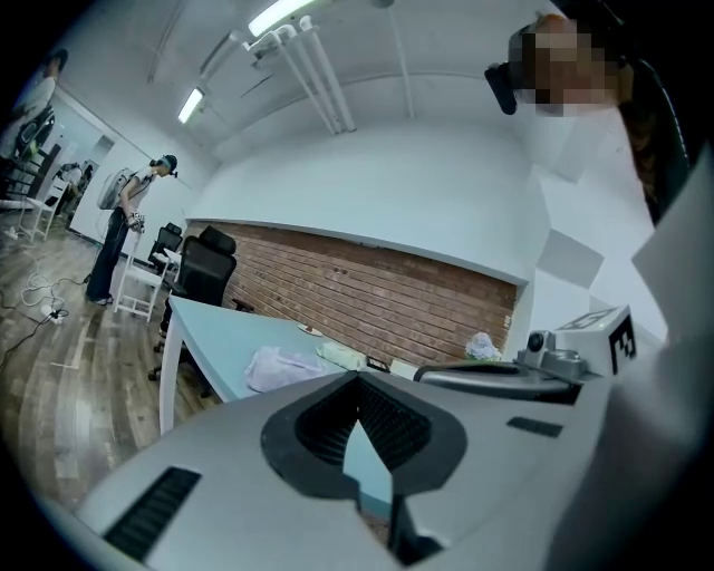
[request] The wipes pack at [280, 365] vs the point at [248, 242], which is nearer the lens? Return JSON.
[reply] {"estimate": "wipes pack at [280, 365]"}
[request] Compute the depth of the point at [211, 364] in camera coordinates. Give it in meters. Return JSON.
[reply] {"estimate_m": 0.25}
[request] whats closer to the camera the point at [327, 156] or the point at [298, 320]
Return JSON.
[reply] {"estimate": "point at [298, 320]"}
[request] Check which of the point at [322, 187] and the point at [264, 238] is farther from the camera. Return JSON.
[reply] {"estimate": "point at [264, 238]"}
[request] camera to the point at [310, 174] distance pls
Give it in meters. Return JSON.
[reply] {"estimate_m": 1.38}
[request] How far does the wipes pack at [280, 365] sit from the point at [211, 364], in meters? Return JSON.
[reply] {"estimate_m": 0.15}
